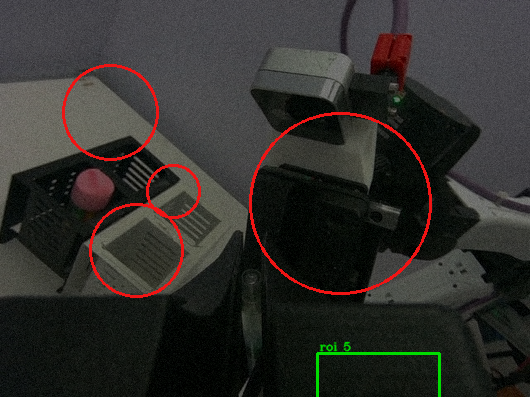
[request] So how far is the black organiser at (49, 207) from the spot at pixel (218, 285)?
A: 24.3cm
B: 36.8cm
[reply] B
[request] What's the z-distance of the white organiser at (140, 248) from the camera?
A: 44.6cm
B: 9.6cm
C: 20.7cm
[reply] A
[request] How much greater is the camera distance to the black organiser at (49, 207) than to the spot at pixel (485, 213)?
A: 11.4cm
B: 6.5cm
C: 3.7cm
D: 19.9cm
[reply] B
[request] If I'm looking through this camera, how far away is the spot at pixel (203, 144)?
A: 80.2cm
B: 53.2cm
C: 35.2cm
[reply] A
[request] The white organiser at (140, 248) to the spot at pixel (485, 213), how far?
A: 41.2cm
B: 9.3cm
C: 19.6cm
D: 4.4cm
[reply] A
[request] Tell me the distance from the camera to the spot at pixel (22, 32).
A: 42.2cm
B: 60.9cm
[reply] B
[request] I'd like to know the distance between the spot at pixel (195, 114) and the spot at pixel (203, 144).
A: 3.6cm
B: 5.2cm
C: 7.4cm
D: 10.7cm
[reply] C
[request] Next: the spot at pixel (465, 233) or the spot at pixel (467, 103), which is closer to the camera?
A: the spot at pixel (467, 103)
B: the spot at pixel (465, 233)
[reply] B
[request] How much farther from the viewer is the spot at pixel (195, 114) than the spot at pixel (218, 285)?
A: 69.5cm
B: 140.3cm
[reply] A
